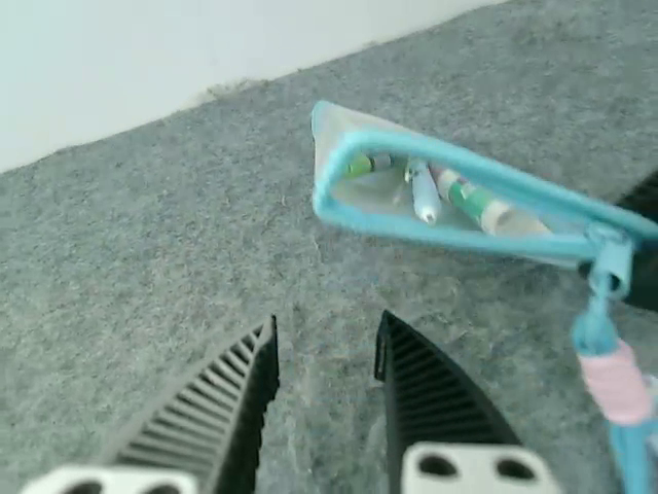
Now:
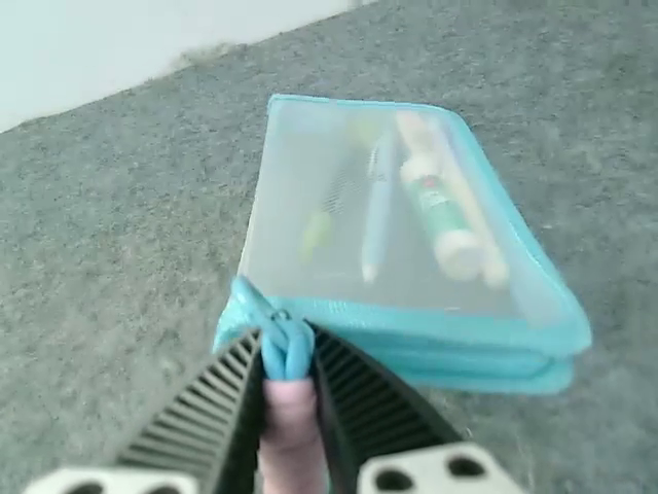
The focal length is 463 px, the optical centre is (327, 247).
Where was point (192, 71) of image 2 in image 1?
[216, 105]
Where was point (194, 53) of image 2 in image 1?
[219, 88]
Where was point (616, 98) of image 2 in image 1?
[616, 139]
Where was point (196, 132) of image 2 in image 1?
[220, 163]
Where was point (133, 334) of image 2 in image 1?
[162, 355]
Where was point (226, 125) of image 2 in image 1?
[249, 157]
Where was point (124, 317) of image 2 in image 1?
[154, 338]
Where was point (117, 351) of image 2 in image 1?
[149, 369]
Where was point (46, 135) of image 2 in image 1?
[80, 162]
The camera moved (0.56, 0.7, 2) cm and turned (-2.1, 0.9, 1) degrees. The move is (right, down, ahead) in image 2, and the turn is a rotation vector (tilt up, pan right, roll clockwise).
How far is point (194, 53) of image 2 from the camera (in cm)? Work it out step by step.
Match in image 1: (219, 88)
Lens distortion: small
With the camera's turn undone = (219, 88) rotated by (2.1, -0.9, -1) degrees = (207, 70)
Parallax in y = 70 - 53 = 17 px
Pixels from centre = 70 - 247 = -177 px
Depth = (focal length * move down - pixels from centre * move ahead) / parallax = (463 * 0.7 - (-177) * 2) / 17 = (324.1 - (-354)) / 17 = 678.1 / 17 = 39.9 cm
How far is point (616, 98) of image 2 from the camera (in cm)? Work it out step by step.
Match in image 1: (616, 139)
Lens distortion: small
With the camera's turn undone = (616, 139) rotated by (2.1, -0.9, -1) degrees = (607, 117)
Parallax in y = 117 - 98 = 19 px
Pixels from centre = 117 - 247 = -130 px
Depth = (focal length * move down - pixels from centre * move ahead) / parallax = (463 * 0.7 - (-130) * 2) / 19 = (324.1 - (-260)) / 19 = 584.1 / 19 = 30.7 cm
